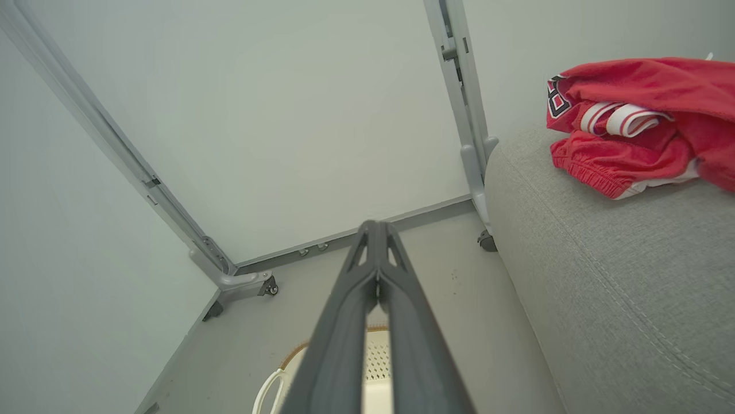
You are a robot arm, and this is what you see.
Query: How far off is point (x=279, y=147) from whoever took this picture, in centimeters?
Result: approx. 84.3 centimeters
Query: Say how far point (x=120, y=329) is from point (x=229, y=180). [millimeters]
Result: approx. 487 millimeters
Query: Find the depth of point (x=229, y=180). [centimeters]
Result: approx. 91.4 centimeters
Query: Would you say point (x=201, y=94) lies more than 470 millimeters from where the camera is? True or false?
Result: true
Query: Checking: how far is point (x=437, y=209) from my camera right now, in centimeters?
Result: approx. 97.6 centimeters
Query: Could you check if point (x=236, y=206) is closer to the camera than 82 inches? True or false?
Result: true
